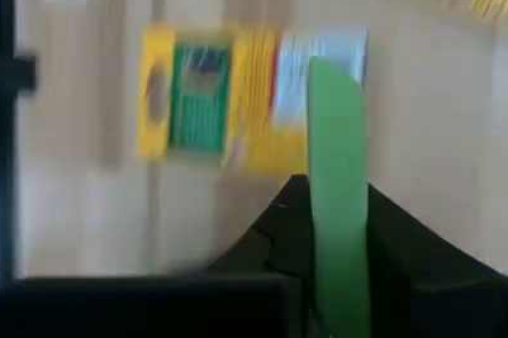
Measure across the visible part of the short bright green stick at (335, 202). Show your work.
Real size ≈ 1.1 cm
Edges: (311, 203), (368, 202)
Size in pixels = √((368 - 311)² + (203 - 202)²) = 57 px
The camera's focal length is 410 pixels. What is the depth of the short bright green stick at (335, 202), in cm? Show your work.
Distance = focal length · real size / size in pixels = 410 · 1.1 / 57 = 7.9 cm
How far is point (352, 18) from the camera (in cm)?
19.9
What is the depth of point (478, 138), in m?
0.189
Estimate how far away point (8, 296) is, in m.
0.036
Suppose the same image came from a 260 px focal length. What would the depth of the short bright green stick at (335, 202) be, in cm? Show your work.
Distance = focal length · real size / size in pixels = 260 · 1.1 / 57 = 5.0 cm
